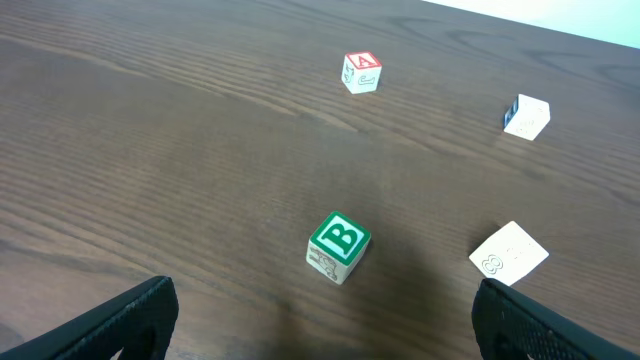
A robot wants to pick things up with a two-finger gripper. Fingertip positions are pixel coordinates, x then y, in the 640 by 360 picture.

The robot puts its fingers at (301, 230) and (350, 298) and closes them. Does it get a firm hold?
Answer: Yes

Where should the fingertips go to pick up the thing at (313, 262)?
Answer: [[305, 231], [368, 277]]

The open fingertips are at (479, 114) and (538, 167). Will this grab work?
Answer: No

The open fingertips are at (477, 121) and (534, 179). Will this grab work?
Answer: No

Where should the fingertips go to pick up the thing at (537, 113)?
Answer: [[495, 115], [545, 131]]

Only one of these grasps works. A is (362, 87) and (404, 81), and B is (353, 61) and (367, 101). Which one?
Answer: B

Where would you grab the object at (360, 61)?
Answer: [[336, 65], [366, 99]]

